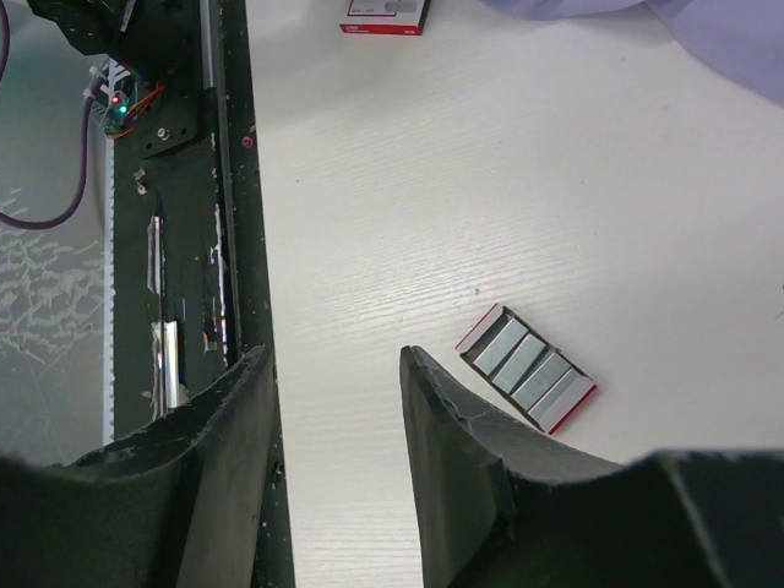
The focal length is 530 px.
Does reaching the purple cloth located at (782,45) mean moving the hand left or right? right
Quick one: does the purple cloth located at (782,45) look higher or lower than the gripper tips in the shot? higher
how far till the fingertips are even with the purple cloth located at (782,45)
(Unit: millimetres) 191 mm
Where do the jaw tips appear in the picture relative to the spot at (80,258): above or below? below
